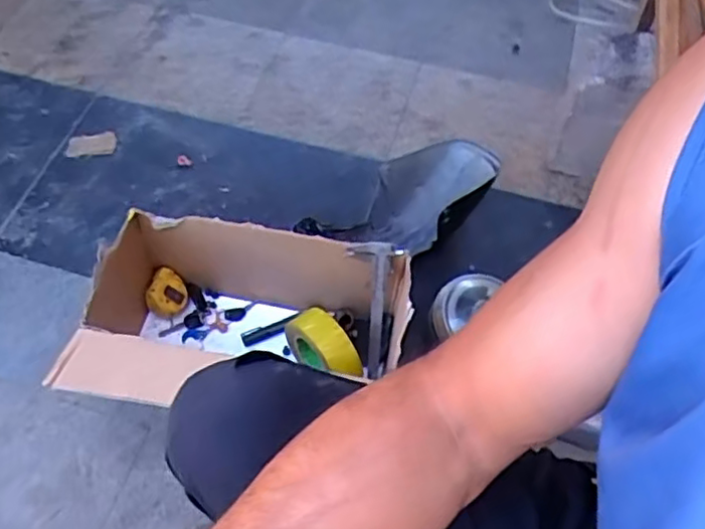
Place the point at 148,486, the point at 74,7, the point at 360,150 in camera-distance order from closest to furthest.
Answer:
the point at 148,486, the point at 360,150, the point at 74,7

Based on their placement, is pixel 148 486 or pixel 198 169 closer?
pixel 148 486

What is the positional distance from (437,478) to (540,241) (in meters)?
0.863

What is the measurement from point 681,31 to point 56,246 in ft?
3.341

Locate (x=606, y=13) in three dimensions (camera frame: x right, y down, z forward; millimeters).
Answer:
(592, -585, 1567)

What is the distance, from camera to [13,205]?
1.140 meters

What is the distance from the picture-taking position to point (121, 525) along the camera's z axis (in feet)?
2.893

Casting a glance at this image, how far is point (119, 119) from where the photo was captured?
126.6 centimetres

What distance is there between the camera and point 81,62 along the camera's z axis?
133.9cm

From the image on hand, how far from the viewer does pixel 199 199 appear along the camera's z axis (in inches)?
46.71

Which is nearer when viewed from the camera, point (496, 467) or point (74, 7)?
point (496, 467)

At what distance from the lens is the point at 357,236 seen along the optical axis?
1136 mm

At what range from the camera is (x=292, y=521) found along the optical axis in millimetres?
369

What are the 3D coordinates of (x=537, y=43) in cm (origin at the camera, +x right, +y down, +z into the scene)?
(41.3, -49.4, 149.7)

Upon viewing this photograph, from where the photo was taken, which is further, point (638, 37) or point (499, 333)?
point (638, 37)

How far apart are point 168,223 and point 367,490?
62.5 cm

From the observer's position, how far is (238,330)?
1012 mm

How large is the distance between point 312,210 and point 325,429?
2.702 ft

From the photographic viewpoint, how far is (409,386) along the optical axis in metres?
0.401

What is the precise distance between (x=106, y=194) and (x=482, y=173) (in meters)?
0.681

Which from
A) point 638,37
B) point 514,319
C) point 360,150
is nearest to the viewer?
point 514,319

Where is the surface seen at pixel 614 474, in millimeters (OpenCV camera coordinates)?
(121, 97, 311)

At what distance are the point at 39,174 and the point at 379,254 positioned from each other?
0.675m
